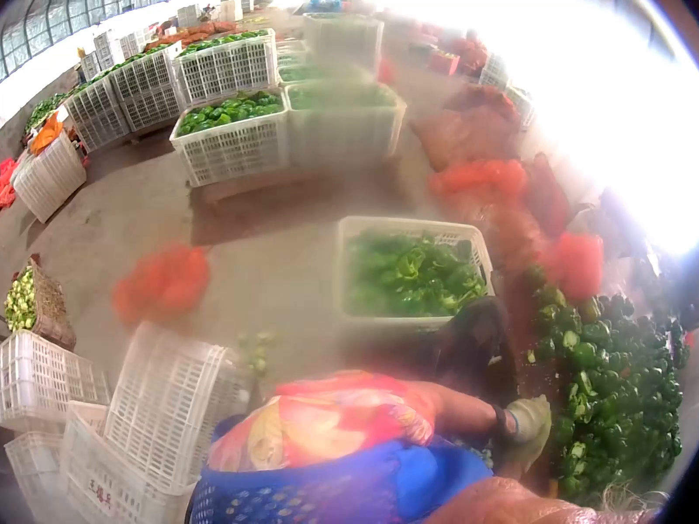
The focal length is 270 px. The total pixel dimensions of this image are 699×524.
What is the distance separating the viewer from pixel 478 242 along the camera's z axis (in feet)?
2.867

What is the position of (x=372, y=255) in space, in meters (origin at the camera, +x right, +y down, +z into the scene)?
(0.068, -0.019, 0.781)

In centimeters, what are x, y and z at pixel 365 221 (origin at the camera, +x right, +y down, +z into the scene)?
(5.0, -12.2, 81.2)

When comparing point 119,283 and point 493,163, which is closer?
point 119,283

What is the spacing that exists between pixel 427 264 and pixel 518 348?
1.225 ft

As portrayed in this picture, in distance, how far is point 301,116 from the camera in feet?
3.293

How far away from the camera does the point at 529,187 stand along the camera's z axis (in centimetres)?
95.4

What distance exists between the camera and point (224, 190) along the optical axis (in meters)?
1.077

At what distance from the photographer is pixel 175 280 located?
94.7cm

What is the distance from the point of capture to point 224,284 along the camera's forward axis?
992mm

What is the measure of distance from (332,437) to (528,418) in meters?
0.467

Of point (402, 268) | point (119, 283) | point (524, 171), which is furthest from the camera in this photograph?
point (524, 171)

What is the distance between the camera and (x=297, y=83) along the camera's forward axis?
1.082m

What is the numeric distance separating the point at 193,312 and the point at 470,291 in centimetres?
101.8

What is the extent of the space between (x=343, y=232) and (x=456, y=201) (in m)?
0.523

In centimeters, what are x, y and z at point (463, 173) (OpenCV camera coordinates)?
(52.4, -40.1, 109.7)

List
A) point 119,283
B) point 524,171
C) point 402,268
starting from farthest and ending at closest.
point 524,171 → point 119,283 → point 402,268

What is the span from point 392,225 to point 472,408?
0.593 metres

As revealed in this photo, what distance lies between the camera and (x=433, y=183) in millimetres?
1120

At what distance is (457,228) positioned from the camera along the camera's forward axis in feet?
2.969

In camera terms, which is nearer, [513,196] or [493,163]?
[513,196]

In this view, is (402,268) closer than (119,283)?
Yes

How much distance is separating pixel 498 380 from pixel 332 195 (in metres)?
0.916
